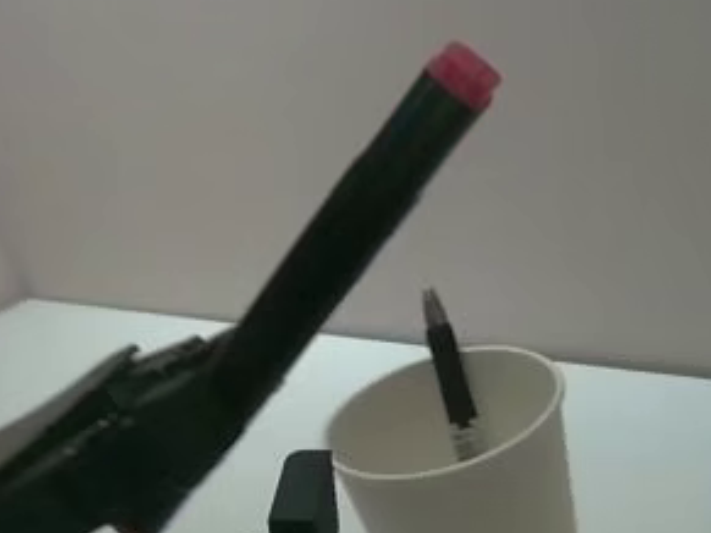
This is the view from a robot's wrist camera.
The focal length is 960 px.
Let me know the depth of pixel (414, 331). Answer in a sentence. It's 68.2 centimeters away.
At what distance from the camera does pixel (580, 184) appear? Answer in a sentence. I'd say 52.9 centimeters.
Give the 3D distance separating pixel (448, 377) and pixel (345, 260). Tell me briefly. Estimated: 18.3 centimeters.
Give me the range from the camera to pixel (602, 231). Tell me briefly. Estimated at 53.2 centimeters.
